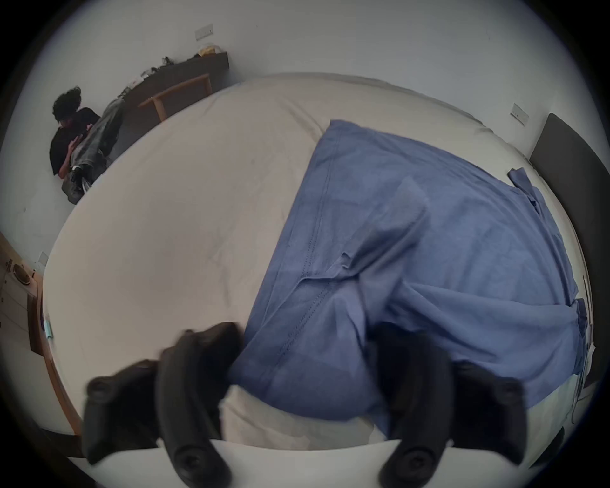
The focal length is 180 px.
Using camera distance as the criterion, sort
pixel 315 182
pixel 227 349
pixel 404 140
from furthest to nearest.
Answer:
pixel 404 140 → pixel 315 182 → pixel 227 349

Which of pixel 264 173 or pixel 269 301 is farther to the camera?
pixel 264 173

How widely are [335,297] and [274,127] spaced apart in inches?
10.39

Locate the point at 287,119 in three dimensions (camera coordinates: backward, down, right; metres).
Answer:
(-0.265, -0.218, -0.032)

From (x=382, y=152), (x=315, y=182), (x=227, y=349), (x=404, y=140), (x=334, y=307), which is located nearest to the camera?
(x=227, y=349)

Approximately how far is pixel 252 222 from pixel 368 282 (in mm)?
107

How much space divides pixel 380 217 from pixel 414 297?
78mm

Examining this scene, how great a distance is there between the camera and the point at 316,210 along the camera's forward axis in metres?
0.149

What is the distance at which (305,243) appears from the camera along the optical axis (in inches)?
5.22

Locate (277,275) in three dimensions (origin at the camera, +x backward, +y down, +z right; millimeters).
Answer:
(-121, 21, -19)

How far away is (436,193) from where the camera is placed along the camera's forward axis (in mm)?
180

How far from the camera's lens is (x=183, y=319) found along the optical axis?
4.00 inches

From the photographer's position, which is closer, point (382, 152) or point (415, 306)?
point (415, 306)

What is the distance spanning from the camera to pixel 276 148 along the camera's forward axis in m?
0.207

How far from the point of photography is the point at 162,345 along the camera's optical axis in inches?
3.54

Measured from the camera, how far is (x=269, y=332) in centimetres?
12.1

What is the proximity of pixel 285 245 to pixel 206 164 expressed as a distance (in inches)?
6.65

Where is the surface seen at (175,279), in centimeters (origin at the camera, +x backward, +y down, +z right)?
(-11.8, 2.7, -10.3)

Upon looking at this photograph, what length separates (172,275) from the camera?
0.119 metres

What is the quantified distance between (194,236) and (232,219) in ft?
0.123

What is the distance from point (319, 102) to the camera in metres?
0.330

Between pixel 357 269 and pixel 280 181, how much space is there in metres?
0.111

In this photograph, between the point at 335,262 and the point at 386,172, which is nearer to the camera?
the point at 335,262
